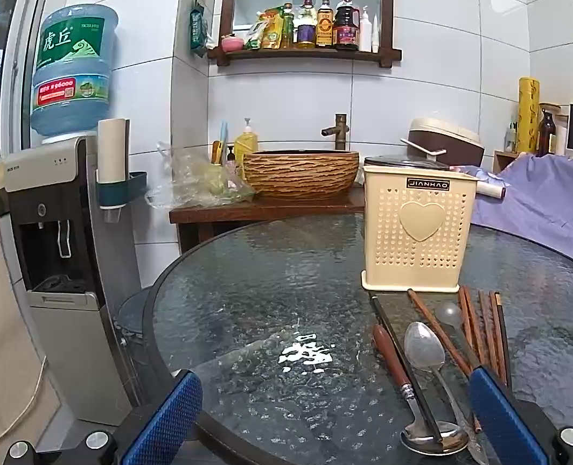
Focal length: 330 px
| the spot at pixel [386, 335] z distance from camera (centimetres) | 29 |
| the spot at pixel [125, 438] z distance from camera (centimetres) | 7 |
| the spot at pixel [505, 96] z distance from camera (centimetres) | 120 |
| the spot at pixel [59, 297] z distance from camera (centimetres) | 79 |
